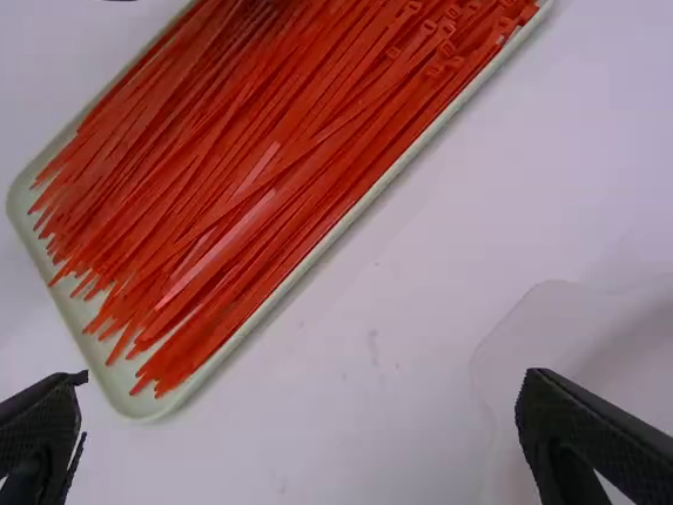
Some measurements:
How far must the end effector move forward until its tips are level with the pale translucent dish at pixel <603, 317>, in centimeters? Around 6.8 centimeters forward.
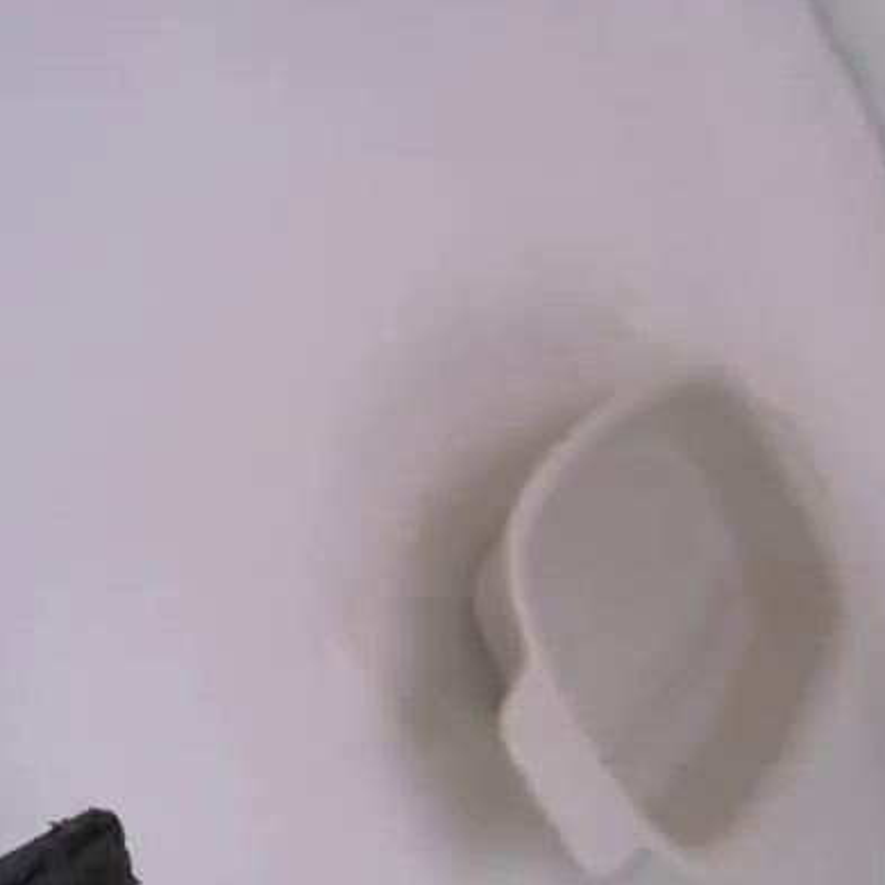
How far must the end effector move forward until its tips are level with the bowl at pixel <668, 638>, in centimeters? Around 22.5 centimeters forward.
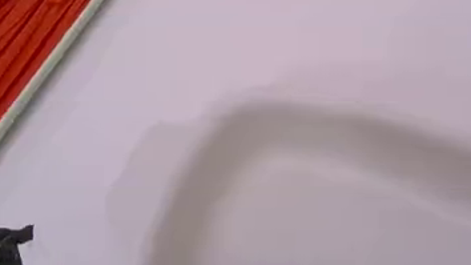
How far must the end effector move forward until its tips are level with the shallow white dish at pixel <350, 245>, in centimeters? Around 12.6 centimeters forward.
